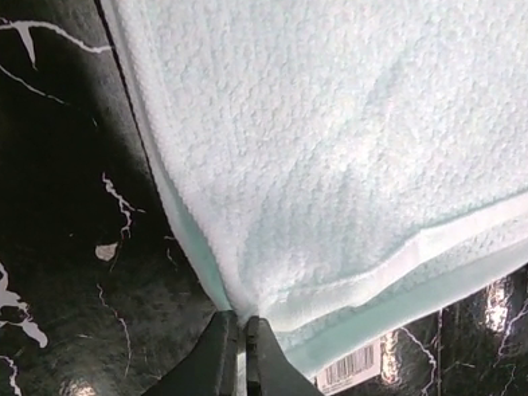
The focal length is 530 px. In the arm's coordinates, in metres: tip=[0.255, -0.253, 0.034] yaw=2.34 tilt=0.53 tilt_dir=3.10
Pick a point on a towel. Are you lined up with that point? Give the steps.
Towel: at (384, 118)
Where the gripper would land: (222, 297)
Offset right in the picture ≈ 0.052 m
Offset up in the picture ≈ 0.051 m
Picture right, in the arm's axes = (cos(yaw), sin(yaw)) = (cos(2.34), sin(2.34)) = (-0.696, 0.718)
Picture up, in the arm's axes = (-sin(yaw), cos(yaw)) = (-0.718, -0.696)
Move = offset right * picture right + offset up * picture up = 0.052 * (-0.696, 0.718) + 0.051 * (-0.718, -0.696) = (-0.073, 0.002) m
Goal = tip + move = (0.255, -0.253) + (-0.073, 0.002) = (0.182, -0.251) m
Distance to move = sqrt((-0.073)^2 + 0.002^2) = 0.073 m
Lined up (within 0.02 m)? 0.073 >= 0.02, so no
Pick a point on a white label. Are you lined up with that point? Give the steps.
White label: at (360, 364)
Where the gripper would land: (222, 297)
Offset right in the picture ≈ 0.062 m
Offset up in the picture ≈ -0.053 m
Picture right, in the arm's axes = (cos(yaw), sin(yaw)) = (cos(2.34), sin(2.34)) = (-0.696, 0.718)
Picture up, in the arm's axes = (-sin(yaw), cos(yaw)) = (-0.718, -0.696)
Move = offset right * picture right + offset up * picture up = 0.062 * (-0.696, 0.718) + (-0.053) * (-0.718, -0.696) = (-0.005, 0.081) m
Goal = tip + move = (0.255, -0.253) + (-0.005, 0.081) = (0.250, -0.172) m
Distance to move = sqrt((-0.005)^2 + 0.081^2) = 0.081 m
Lined up (within 0.02 m)? 0.081 >= 0.02, so no
